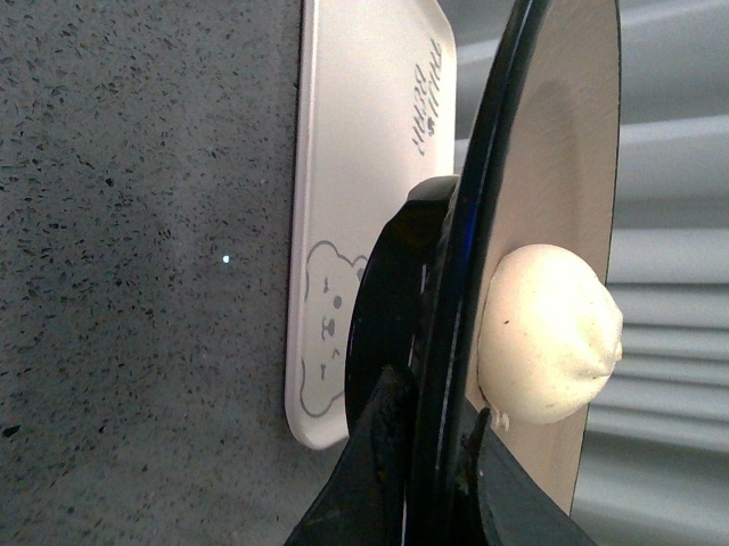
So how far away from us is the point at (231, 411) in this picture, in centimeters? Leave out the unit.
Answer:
23
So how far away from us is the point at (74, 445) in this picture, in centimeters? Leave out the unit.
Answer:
16
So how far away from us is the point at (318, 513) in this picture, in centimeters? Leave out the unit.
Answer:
6
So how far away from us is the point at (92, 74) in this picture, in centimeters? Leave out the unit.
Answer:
16
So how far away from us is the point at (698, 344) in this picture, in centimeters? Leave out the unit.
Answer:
41
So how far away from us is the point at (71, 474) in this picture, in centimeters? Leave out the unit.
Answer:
16
